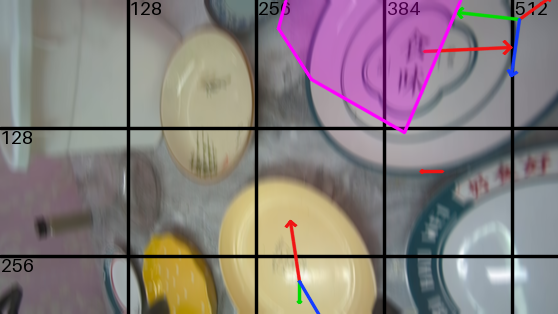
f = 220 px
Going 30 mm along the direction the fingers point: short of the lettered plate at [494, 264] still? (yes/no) yes
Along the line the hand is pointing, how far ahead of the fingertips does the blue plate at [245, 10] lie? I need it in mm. Looking down the gripper's axis, the fingertips are behind the blue plate at [245, 10] by 263 mm.
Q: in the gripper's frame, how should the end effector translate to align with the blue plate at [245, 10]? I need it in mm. Getting the TCP in line with the blue plate at [245, 10] takes 24 mm to the left and 147 mm up.
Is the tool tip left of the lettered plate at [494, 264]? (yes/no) yes
